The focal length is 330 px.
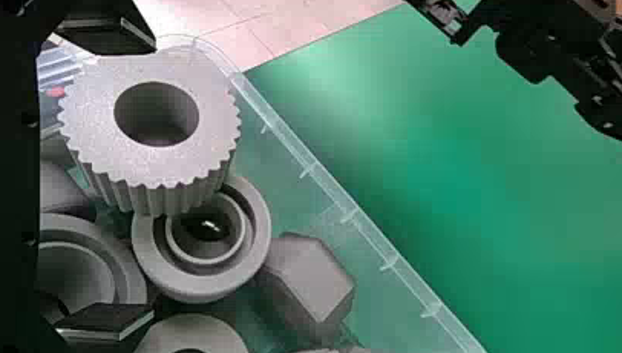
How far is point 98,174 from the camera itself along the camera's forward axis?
0.606 feet

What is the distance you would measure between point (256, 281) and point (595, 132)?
86.1 centimetres

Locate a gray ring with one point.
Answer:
[201, 230]

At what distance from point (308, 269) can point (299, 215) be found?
0.05 meters

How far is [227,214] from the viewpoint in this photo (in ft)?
0.88

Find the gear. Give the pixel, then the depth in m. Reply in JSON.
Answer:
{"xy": [155, 158], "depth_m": 0.199}

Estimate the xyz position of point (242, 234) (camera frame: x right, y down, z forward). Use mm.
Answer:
(-51, 44, 251)

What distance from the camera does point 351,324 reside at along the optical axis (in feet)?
1.12

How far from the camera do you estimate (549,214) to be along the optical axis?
1.880 ft

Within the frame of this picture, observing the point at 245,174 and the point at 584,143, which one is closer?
the point at 245,174

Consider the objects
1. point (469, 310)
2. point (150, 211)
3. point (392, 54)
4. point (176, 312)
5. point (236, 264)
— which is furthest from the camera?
point (392, 54)

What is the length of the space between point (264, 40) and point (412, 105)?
4.111ft

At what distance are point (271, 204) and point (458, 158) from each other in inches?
14.37

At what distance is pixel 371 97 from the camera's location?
1.752 ft

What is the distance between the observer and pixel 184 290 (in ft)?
0.71

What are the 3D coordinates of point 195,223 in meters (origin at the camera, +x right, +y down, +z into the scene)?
(-0.098, 0.040, 0.283)

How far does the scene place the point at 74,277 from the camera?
22.1 centimetres

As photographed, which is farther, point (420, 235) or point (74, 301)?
point (420, 235)

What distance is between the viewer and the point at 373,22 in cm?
62.0
